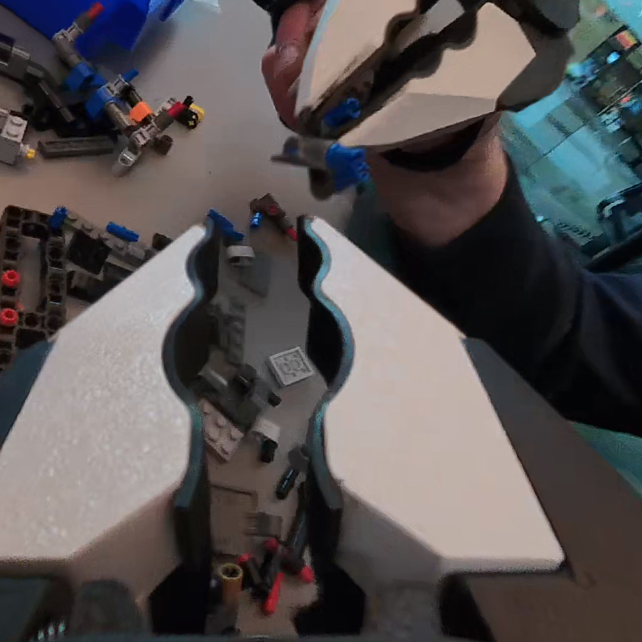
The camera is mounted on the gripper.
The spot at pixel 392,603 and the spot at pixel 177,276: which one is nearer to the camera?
Should be the spot at pixel 392,603.
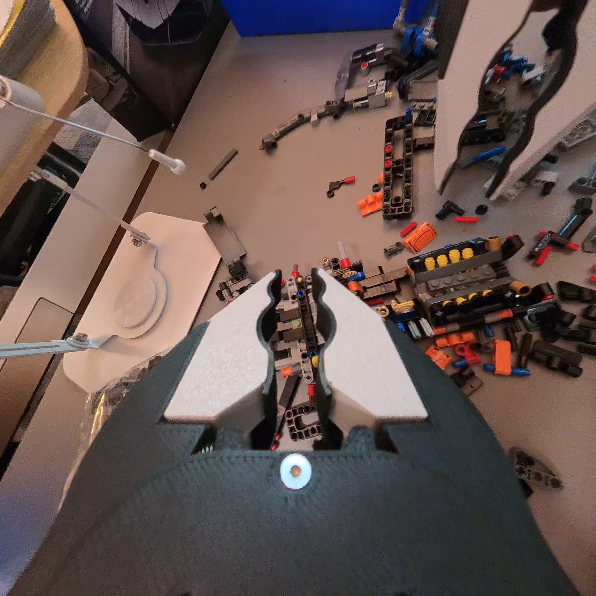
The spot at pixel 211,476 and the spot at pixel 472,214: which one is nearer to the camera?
Should be the spot at pixel 211,476.
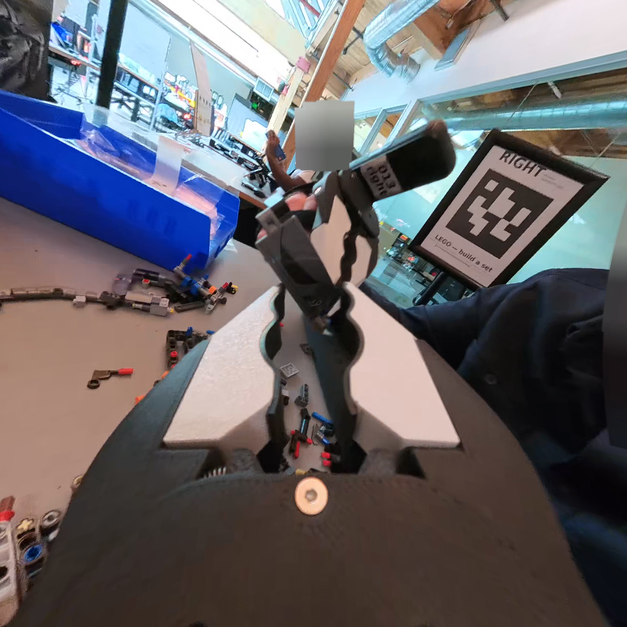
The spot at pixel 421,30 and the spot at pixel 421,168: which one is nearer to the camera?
Should be the spot at pixel 421,168.
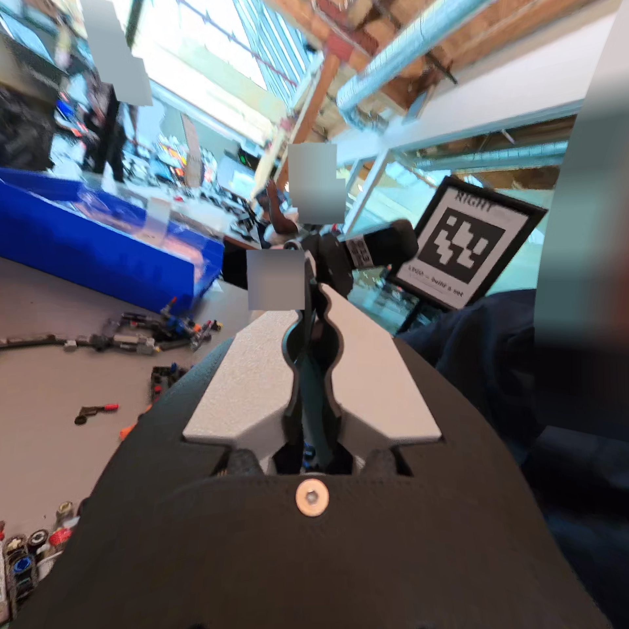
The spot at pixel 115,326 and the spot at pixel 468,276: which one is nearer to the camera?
Should be the spot at pixel 115,326.
